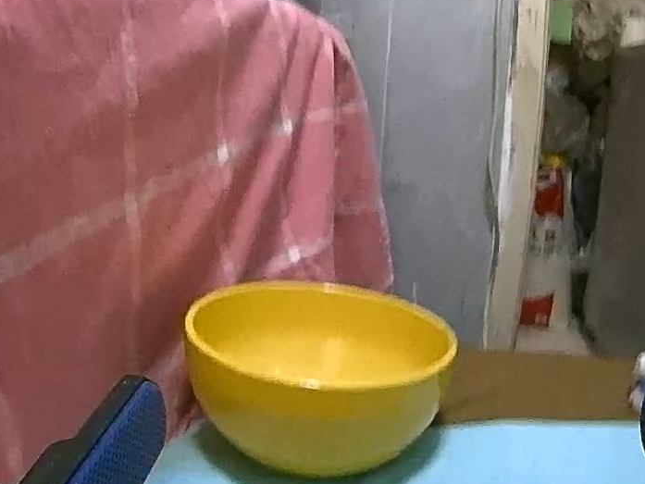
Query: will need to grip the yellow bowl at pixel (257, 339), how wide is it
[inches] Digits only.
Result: 4.5
